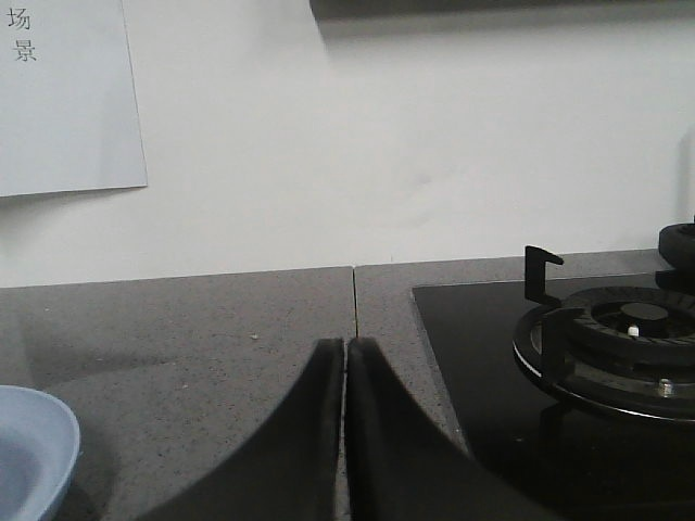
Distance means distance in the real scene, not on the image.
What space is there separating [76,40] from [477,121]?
18.05 inches

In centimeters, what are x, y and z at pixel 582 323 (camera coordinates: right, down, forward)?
(17.0, 5.5, 38.9)

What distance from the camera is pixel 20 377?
17.38 inches

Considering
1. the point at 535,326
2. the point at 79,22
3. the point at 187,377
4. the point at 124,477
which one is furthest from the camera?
the point at 79,22

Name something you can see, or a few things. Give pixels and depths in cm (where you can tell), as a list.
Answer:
- black glass hob [489, 359]
- gas burner [641, 327]: 38.4 cm

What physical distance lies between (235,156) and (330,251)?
0.537ft

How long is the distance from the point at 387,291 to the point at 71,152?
393 mm

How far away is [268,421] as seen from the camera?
82 mm

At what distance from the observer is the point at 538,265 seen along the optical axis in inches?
18.91

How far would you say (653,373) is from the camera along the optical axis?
35.3 centimetres

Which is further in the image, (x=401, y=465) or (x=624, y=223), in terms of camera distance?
(x=624, y=223)

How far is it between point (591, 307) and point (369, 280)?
261 millimetres

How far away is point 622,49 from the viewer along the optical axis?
615 mm

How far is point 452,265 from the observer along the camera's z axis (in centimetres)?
66.2

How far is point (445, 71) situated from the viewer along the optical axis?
2.020 ft

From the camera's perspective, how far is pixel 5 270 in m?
0.672

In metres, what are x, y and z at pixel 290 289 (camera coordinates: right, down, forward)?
(-0.065, 0.047, 0.608)

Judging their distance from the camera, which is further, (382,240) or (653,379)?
(382,240)
